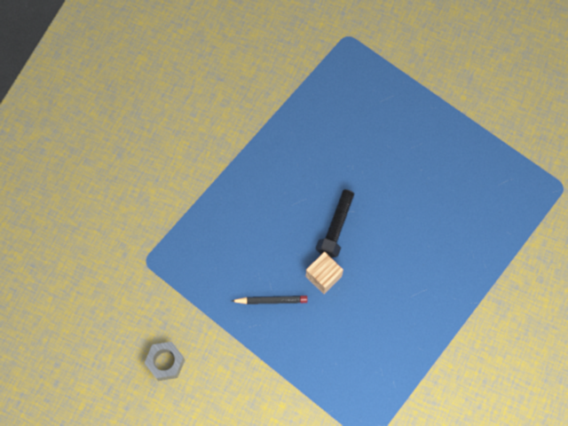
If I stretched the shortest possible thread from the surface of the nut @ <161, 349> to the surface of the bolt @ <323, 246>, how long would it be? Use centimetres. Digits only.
20

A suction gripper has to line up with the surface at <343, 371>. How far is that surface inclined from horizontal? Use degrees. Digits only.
0

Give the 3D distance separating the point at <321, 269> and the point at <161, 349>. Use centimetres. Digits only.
20

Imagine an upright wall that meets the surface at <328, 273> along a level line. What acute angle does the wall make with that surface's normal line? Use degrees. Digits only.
0

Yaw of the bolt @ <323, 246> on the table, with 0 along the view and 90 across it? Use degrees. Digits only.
20

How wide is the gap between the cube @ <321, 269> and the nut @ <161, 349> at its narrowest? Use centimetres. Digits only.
17

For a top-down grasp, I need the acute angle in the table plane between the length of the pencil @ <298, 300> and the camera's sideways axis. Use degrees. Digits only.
1

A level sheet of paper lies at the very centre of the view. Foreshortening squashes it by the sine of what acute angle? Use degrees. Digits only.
70

